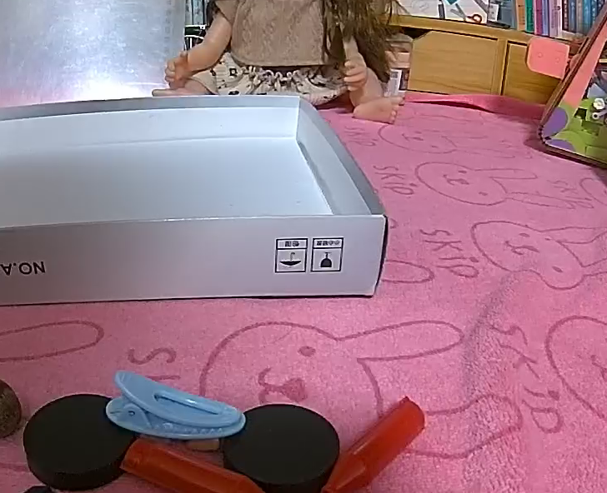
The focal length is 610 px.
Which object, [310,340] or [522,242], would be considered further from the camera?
[522,242]

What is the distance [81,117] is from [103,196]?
0.367 feet

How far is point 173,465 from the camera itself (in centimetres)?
15.3

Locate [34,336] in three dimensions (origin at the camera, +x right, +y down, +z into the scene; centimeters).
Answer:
(-9.9, 3.1, 21.4)

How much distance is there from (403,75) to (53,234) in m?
0.459

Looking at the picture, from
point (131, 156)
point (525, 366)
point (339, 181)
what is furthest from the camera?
point (131, 156)

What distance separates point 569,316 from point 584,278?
46 mm

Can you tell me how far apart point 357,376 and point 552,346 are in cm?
8.5

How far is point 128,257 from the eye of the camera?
0.229 metres

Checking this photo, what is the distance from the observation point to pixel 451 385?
206mm

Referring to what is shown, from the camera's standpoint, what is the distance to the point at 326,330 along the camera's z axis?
9.19 inches

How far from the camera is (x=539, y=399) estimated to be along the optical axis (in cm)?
20.1

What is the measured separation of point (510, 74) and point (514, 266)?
424 mm

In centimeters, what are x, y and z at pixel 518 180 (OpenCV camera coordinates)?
(15.3, -5.1, 42.7)

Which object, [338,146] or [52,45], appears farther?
[52,45]

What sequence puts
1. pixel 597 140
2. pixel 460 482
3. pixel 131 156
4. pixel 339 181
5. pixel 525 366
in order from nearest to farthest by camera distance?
1. pixel 460 482
2. pixel 525 366
3. pixel 339 181
4. pixel 131 156
5. pixel 597 140

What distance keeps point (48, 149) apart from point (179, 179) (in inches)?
4.65

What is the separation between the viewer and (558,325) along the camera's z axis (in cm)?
24.9

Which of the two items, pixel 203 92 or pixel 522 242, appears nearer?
pixel 522 242

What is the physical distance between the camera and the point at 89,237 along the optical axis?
0.731 feet

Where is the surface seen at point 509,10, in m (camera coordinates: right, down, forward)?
(0.229, -0.270, 0.634)

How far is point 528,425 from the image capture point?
188 millimetres

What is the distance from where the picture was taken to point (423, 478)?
16.6 centimetres
